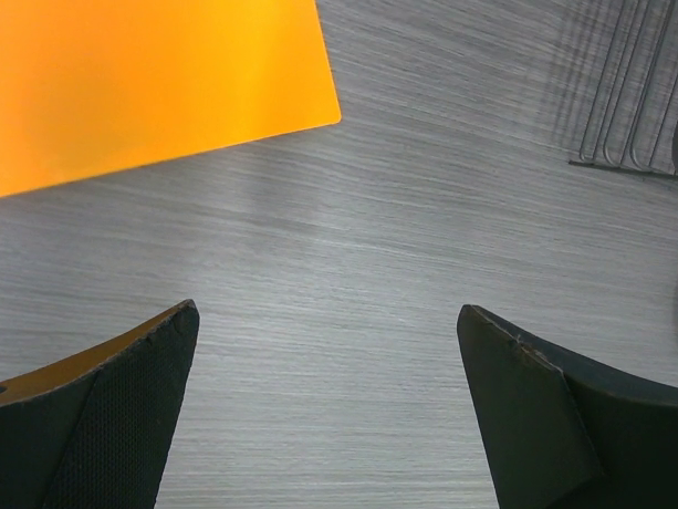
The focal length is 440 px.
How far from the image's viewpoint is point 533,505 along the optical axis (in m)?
0.095

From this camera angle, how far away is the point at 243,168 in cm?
28.8

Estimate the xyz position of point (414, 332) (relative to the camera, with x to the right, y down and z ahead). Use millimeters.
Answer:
(60, 62, 345)

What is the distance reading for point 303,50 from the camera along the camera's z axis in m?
0.283

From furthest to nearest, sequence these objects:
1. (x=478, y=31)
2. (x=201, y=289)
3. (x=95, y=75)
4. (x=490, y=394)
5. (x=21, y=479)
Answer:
(x=478, y=31) → (x=201, y=289) → (x=95, y=75) → (x=490, y=394) → (x=21, y=479)

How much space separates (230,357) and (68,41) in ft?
0.715

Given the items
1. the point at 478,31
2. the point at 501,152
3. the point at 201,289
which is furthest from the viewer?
the point at 501,152

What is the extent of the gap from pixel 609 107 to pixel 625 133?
0.028 metres

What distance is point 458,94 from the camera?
32.0 centimetres

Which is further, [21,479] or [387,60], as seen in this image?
[387,60]

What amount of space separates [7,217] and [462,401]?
35.6 cm

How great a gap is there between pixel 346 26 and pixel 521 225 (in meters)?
0.204

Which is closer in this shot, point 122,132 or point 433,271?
point 122,132

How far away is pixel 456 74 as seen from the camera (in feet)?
1.039

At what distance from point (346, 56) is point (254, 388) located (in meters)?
0.242

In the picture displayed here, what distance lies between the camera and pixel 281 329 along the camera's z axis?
0.315 m

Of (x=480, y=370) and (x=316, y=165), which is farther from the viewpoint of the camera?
(x=316, y=165)

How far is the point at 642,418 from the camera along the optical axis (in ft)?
0.204

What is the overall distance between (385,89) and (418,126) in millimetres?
36

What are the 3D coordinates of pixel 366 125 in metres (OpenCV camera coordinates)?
(0.019, -0.090, 0.306)

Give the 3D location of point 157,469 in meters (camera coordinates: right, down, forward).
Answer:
(-0.048, 0.057, 0.114)

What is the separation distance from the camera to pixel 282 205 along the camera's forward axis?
0.299 metres

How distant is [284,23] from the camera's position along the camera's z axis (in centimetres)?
27.7
